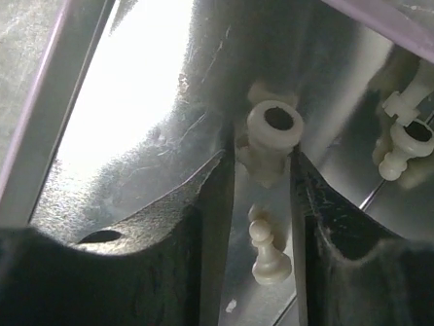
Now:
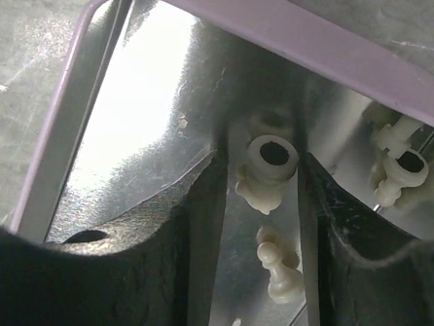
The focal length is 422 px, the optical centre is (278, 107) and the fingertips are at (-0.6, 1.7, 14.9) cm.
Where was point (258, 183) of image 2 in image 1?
[260, 151]
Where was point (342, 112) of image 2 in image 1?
[349, 78]
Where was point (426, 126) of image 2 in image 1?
out of view
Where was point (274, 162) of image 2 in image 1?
[279, 126]
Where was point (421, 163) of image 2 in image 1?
[429, 134]
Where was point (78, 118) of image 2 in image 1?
[72, 76]
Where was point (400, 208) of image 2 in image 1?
[405, 182]
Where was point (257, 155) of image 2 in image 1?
[260, 120]
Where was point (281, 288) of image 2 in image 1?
[268, 269]
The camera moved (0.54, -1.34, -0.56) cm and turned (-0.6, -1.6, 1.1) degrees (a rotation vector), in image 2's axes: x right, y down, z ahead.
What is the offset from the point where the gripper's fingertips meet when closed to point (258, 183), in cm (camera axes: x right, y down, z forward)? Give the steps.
Match in image 1: (260, 151)
Lens distortion: small
Corrected for the turn = (260, 151) rotated by (0.6, 1.6, -1.1) degrees = (273, 147)
Parallax in y = 147 - 183 = -36 px
Pixels from centre = 147 - 107 = 40 px
Depth = (focal length * move down - pixels from centre * move ahead) / parallax = (422 * (-1.34) - 40 * (-0.56)) / (-36) = (-565.48 - (-22.4)) / (-36) = -543.08 / (-36) = 15.1 cm
Right of the camera = (x - centre x) * depth / focal length = (258 - 278) * 15.1 / 422 = -0.7 cm
Down from the camera = (y - centre y) * depth / focal length = (183 - 107) * 15.1 / 422 = 2.7 cm
Offset = (right, down, depth) - fingertips = (-0.7, 2.7, 15.1) - (-0.6, 1.7, 14.9) = (-0.1, 1.0, 0.2) cm
Between the fingers? yes
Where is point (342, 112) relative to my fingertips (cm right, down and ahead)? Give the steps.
Match in image 1: (349, 78)
Lens distortion: small
Corrected for the turn = (349, 78) rotated by (0.6, 1.6, -1.1) degrees = (361, 72)
Parallax in y = 72 - 112 = -40 px
Pixels from centre = 72 - 107 = -35 px
Depth = (focal length * move down - pixels from centre * move ahead) / parallax = (422 * (-1.34) - (-35) * (-0.56)) / (-40) = (-565.48 - 19.6) / (-40) = -585.08 / (-40) = 14.6 cm
Right of the camera = (x - centre x) * depth / focal length = (342 - 278) * 14.6 / 422 = 2.2 cm
Down from the camera = (y - centre y) * depth / focal length = (112 - 107) * 14.6 / 422 = 0.2 cm
Offset = (right, down, depth) - fingertips = (2.2, 0.2, 14.6) - (-0.6, 1.7, 14.9) = (2.8, -1.5, -0.3) cm
Between the fingers? maybe
